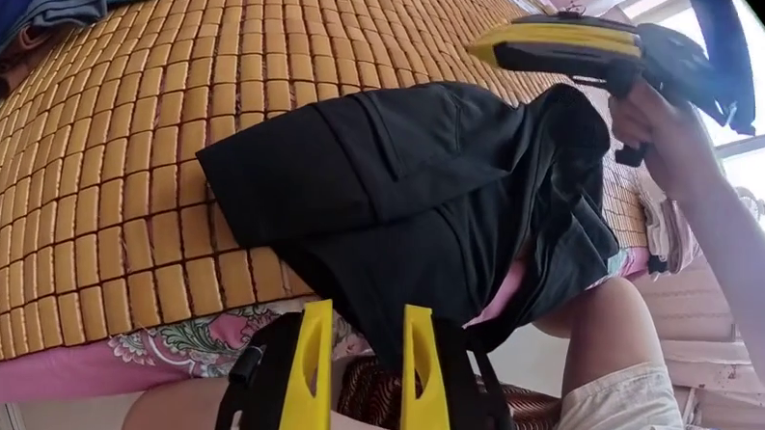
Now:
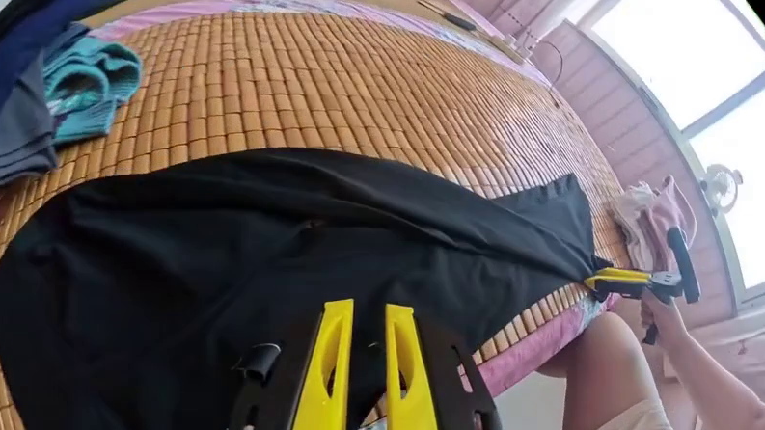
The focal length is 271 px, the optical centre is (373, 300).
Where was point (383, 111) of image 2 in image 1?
[436, 24]
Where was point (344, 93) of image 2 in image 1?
[400, 1]
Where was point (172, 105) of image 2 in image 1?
out of view
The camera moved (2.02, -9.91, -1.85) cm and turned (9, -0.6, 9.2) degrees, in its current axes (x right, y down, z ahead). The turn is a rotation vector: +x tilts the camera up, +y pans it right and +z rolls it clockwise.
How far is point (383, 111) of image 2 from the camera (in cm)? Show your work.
Same point in image 1: (436, 24)
Lens distortion: too large to triangulate
Estimated depth ≈ 37.2 cm
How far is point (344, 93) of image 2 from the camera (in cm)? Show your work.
Same point in image 1: (400, 1)
Lens distortion: too large to triangulate
Estimated depth ≈ 35.6 cm
